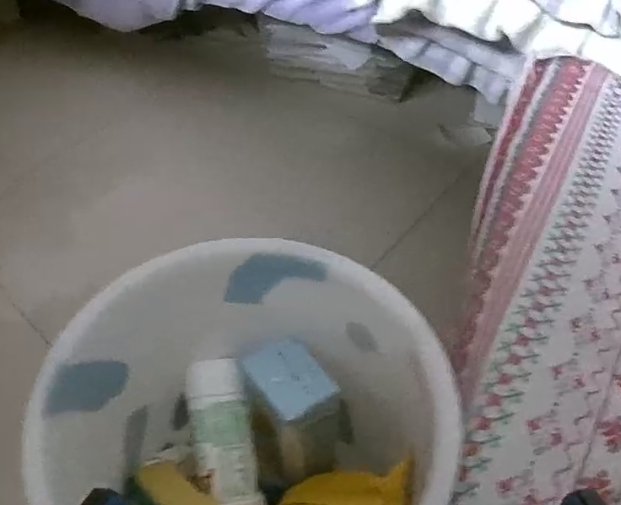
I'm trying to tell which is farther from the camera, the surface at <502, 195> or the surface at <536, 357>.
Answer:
The surface at <502, 195>
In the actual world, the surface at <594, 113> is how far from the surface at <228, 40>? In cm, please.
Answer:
88.4cm
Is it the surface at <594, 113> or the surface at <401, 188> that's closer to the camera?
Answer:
The surface at <594, 113>
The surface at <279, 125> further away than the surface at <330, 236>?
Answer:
Yes
